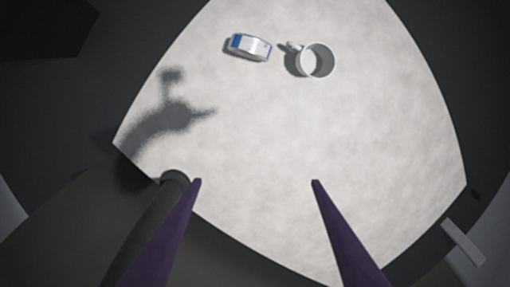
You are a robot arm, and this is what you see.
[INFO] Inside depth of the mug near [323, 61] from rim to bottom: 2.6 in
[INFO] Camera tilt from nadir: 19 deg
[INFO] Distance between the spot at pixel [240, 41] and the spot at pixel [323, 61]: 7.5 in
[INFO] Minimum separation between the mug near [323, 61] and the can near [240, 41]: 1.1 in
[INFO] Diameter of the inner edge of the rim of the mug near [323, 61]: 2.7 in
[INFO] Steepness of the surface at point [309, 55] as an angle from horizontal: 0 deg
